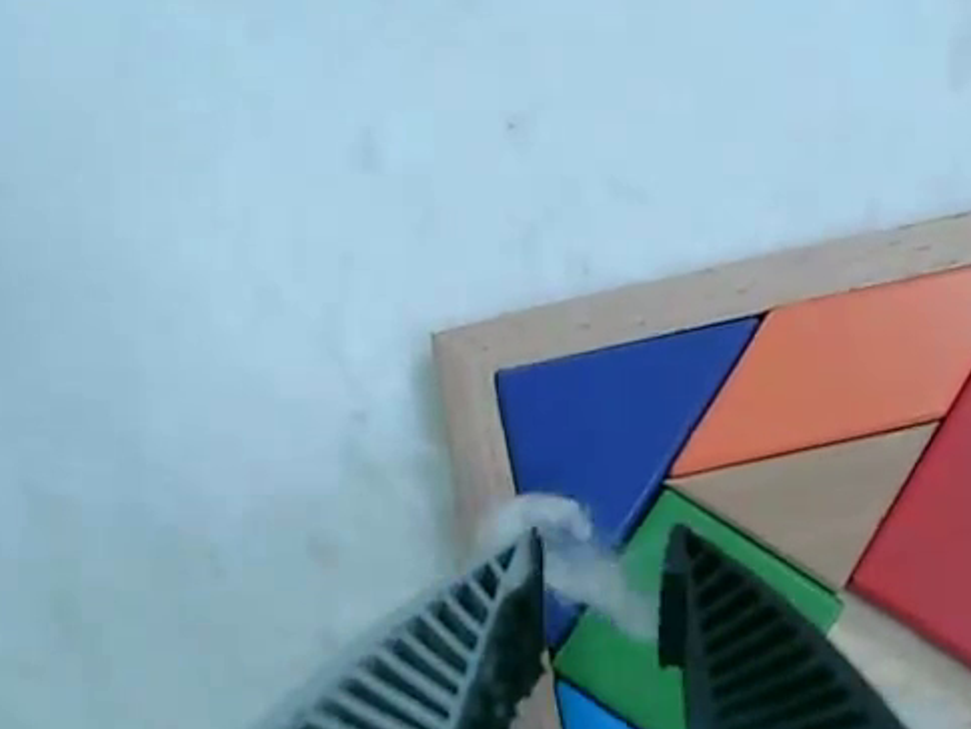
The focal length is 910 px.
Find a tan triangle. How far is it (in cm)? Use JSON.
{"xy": [815, 503], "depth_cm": 14.2}
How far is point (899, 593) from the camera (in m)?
0.14
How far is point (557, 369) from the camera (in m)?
0.15
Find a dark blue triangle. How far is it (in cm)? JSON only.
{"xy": [597, 423], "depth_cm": 14.4}
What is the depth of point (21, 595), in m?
0.15
